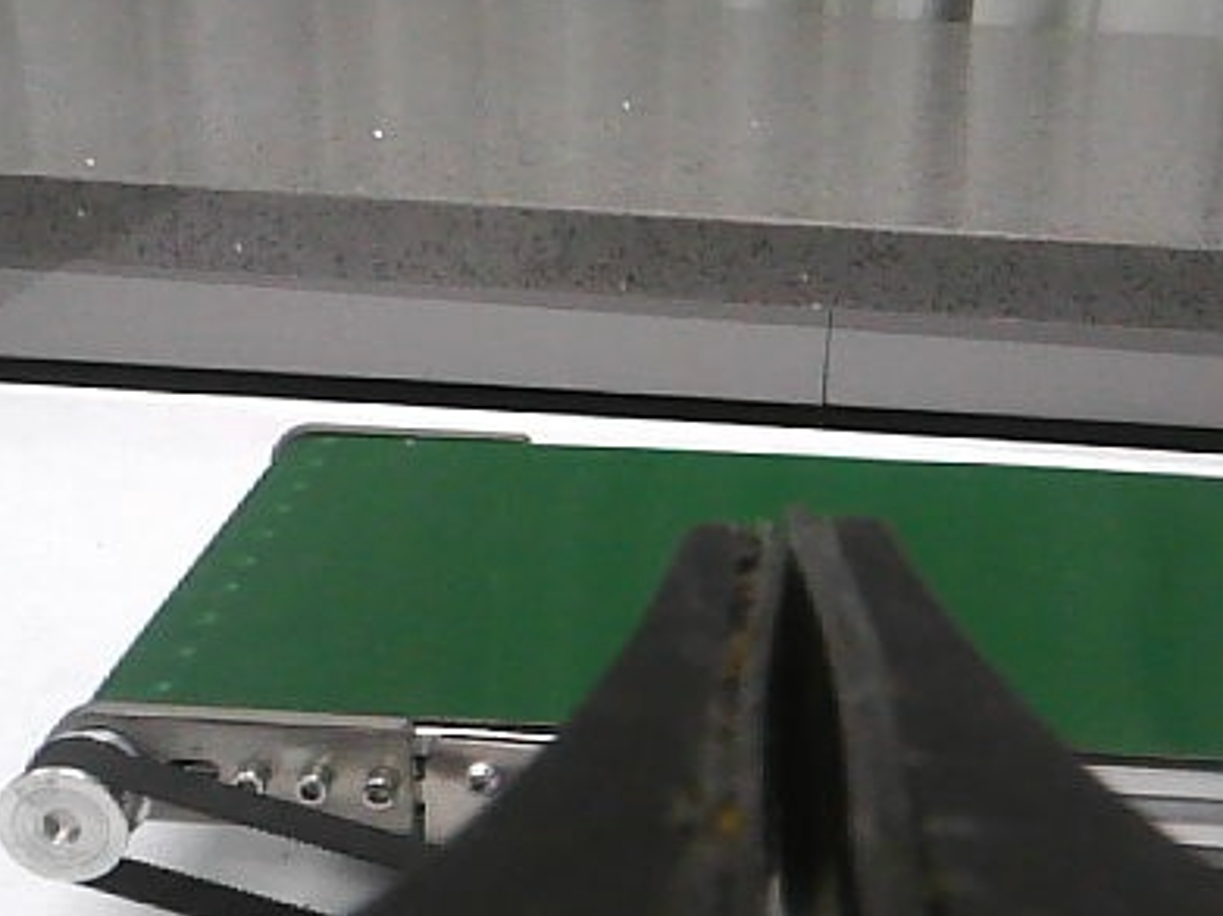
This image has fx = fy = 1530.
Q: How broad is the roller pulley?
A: 1.1 inches
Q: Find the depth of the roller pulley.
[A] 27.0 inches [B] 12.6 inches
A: B
